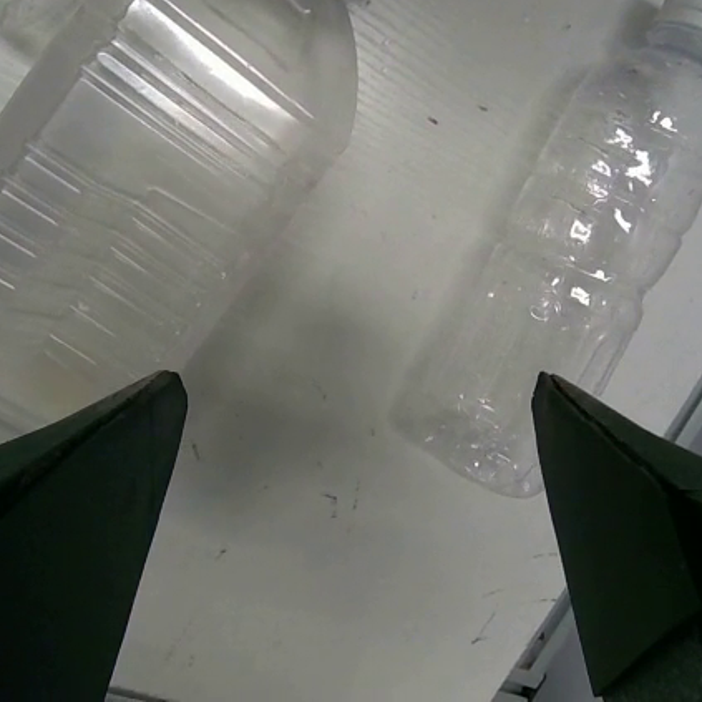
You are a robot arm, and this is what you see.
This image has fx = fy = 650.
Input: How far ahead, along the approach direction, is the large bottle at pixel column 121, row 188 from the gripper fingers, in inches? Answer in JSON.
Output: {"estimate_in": 2.1}
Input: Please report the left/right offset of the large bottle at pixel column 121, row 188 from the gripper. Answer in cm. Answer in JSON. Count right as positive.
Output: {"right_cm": -6.5}
